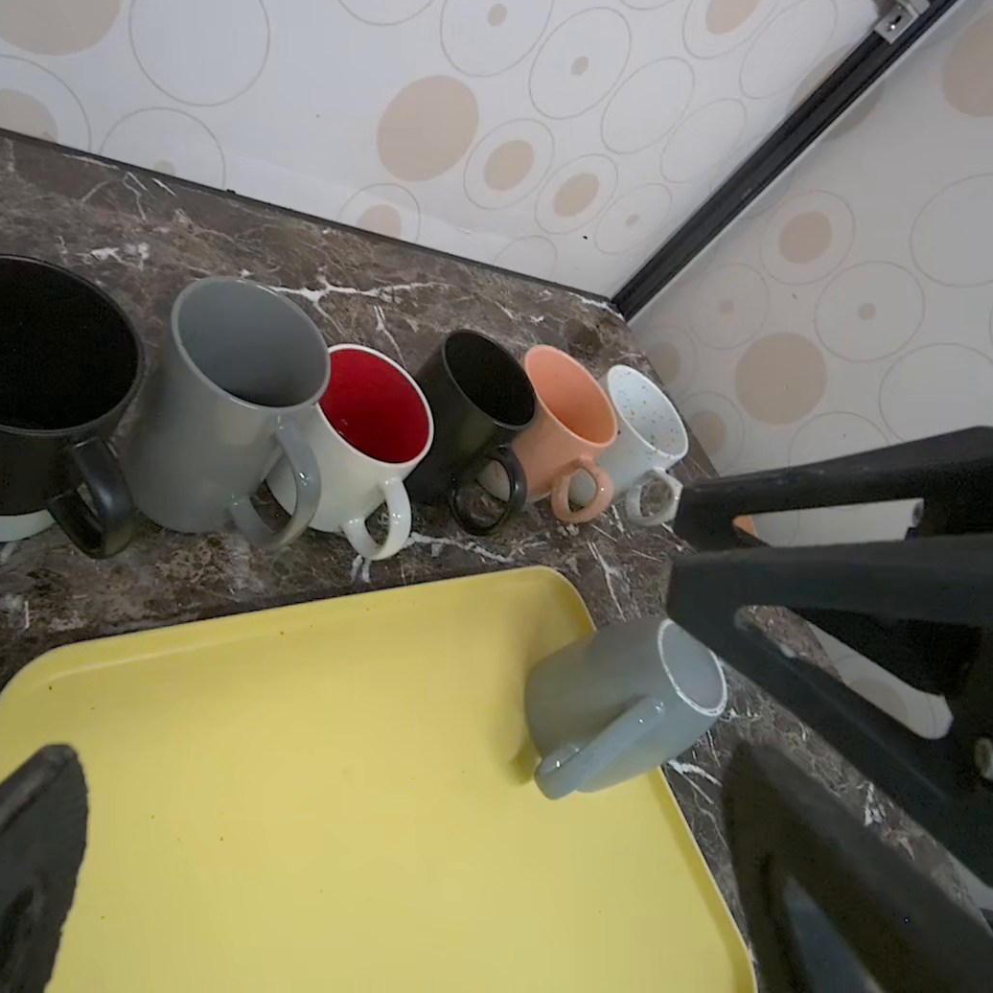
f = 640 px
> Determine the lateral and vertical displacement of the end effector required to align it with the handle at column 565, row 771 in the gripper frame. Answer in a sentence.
The sideways and vertical offset from the gripper's axis to the handle at column 565, row 771 is 9.0 cm to the right and 23.2 cm down.
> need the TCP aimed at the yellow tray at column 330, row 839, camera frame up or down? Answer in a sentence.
Go down.
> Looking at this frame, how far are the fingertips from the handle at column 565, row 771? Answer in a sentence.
The handle at column 565, row 771 is 30.3 cm away.
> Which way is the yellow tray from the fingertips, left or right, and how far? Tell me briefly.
Around 3.5 cm to the left.
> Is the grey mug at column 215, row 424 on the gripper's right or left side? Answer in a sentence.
That's left.
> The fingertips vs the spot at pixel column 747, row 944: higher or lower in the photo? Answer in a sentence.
The fingertips are higher in the photo.
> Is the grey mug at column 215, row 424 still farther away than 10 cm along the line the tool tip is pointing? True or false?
True.
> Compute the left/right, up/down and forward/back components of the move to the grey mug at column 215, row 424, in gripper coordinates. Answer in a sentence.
It's 8.5 cm to the left, 4.6 cm down and 20.1 cm forward.
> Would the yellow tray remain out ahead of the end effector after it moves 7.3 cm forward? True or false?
True.
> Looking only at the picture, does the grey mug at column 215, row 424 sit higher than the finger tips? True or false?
True.
